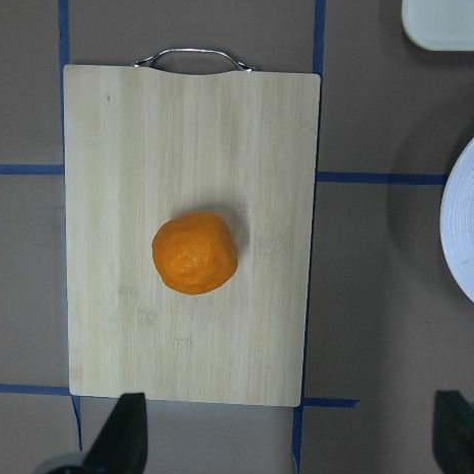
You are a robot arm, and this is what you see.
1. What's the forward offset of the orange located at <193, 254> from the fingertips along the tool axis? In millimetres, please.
244 millimeters.
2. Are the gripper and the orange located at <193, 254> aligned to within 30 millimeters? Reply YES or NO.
NO.
